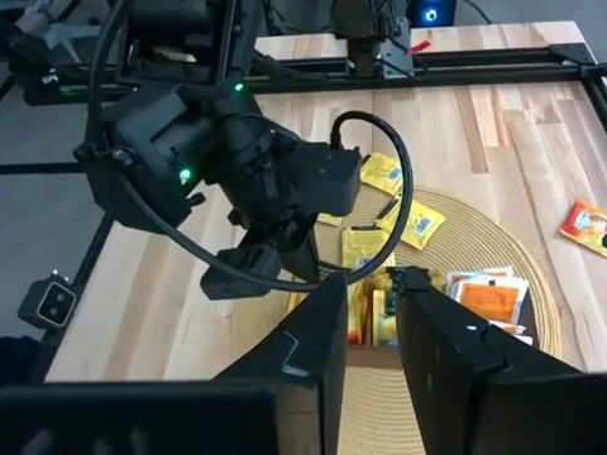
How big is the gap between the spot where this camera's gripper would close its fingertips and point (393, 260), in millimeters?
409

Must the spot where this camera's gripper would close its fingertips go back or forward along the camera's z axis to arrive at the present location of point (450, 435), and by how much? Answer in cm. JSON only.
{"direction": "back", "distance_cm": 3.9}

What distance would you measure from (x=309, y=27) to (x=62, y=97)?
5.389 ft

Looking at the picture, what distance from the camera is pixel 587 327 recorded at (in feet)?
1.383

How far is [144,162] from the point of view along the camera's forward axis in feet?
0.755

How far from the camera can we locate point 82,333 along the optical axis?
0.520 m

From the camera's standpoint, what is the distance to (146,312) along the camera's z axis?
0.522 meters

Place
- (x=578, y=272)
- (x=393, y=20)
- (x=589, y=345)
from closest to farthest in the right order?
(x=589, y=345) → (x=578, y=272) → (x=393, y=20)

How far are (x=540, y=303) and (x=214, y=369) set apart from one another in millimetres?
372

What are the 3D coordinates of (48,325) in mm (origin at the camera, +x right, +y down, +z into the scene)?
(-294, 113, 502)

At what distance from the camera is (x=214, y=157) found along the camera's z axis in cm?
28.3

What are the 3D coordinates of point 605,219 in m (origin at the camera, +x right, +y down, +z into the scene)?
(0.383, -0.011, 0.490)

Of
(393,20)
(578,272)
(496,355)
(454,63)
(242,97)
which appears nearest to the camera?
(496,355)

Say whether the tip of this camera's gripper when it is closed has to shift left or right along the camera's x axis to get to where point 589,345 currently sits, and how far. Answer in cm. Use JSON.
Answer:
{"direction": "right", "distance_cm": 28.4}

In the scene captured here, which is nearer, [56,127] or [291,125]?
[291,125]

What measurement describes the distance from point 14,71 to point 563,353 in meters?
0.949

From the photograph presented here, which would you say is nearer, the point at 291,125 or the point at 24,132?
the point at 291,125

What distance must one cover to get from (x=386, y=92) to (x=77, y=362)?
0.593 metres

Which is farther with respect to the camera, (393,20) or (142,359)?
(393,20)

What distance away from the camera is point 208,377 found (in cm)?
46.3

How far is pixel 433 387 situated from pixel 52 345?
0.553 meters

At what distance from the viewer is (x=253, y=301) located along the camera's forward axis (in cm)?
50.7

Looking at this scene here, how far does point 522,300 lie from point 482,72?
17.61 inches

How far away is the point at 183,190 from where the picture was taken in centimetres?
25.0

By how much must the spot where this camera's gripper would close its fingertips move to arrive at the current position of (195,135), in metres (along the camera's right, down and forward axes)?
(-0.085, -0.074, 0.150)

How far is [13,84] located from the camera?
2.476 metres

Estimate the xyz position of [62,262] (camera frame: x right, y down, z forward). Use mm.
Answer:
(-913, 132, 1649)
